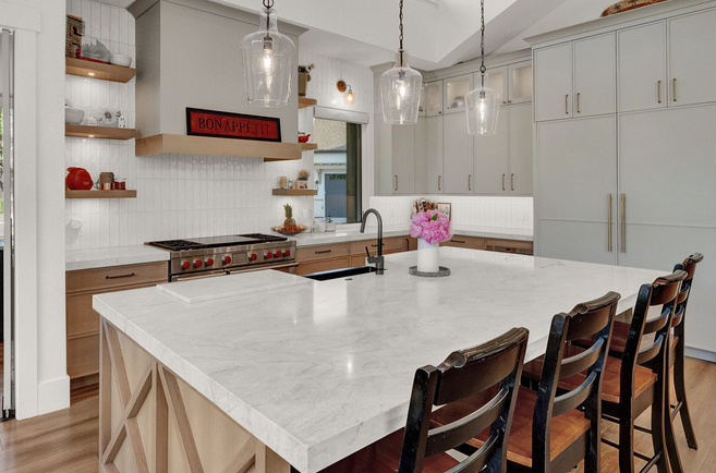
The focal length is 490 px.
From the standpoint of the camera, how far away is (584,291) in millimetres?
2162

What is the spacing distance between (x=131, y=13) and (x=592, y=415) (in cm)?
402

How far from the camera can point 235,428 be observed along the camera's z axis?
1211mm

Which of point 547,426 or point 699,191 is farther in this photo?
point 699,191

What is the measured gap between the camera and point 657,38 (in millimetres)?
3785

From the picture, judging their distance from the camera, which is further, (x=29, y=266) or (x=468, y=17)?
(x=468, y=17)

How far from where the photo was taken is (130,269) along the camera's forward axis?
3.29 metres

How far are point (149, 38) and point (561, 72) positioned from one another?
11.4 feet

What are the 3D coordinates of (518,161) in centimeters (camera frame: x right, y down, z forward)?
(162, -78, 503)

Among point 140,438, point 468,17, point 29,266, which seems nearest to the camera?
point 140,438

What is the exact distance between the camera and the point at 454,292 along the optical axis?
6.96 ft

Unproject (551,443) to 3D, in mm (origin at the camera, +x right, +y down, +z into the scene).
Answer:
(582, 618, 1582)

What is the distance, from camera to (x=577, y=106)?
4.24m

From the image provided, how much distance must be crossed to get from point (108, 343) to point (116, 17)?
286 cm

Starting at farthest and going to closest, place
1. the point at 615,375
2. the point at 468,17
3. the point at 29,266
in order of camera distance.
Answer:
the point at 468,17 → the point at 29,266 → the point at 615,375

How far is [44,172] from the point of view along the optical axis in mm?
2685

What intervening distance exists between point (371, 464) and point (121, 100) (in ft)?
11.4

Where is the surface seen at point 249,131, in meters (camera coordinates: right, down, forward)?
(-0.92, -0.89, 3.96)

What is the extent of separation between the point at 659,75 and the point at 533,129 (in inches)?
42.2

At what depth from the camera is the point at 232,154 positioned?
12.5 ft

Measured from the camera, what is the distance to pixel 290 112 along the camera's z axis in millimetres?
4236

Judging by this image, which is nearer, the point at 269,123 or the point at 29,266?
the point at 29,266

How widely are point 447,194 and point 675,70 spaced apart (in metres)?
2.48
